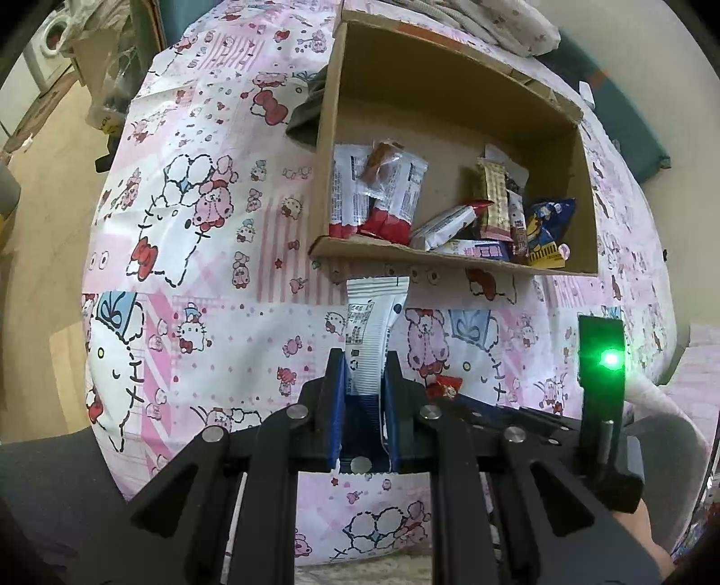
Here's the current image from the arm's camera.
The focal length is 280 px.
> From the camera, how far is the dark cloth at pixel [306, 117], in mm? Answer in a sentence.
The camera is separated from the dark cloth at pixel [306, 117] by 238 mm.
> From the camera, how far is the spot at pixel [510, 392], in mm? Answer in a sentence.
Along the camera's viewing axis, the spot at pixel [510, 392] is 246 mm out.
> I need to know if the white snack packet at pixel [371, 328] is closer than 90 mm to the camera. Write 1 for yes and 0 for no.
0
